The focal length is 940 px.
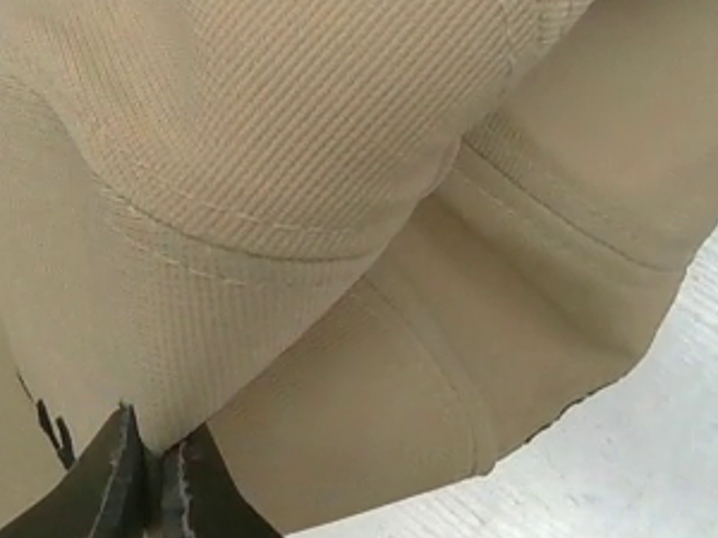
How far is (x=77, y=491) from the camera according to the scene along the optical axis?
3.97 inches

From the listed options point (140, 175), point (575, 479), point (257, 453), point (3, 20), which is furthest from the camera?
point (575, 479)

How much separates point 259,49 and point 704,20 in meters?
0.073

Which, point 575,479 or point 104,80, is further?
point 575,479

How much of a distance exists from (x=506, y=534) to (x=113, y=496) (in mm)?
383

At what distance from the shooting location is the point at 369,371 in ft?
0.533

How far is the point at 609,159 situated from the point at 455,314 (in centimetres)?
3.5

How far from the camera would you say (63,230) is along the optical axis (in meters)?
0.128

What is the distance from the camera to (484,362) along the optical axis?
0.172 meters

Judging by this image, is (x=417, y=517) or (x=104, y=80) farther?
(x=417, y=517)

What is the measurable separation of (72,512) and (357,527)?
15.55 inches

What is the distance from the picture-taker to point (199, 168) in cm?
10.7

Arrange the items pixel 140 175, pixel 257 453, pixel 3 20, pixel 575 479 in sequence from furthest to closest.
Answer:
pixel 575 479
pixel 257 453
pixel 3 20
pixel 140 175

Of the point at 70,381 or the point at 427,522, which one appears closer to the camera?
the point at 70,381

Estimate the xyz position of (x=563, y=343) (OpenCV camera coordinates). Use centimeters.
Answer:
(3.6, 1.4, 17.7)

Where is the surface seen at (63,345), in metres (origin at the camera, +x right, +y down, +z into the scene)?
(-0.046, 0.012, 0.142)

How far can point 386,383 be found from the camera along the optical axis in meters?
0.165

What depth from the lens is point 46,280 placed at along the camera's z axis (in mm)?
139

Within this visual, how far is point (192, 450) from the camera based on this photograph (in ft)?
0.397

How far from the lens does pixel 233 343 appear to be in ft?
0.392

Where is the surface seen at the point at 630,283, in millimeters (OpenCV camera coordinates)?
(46, 3, 171)
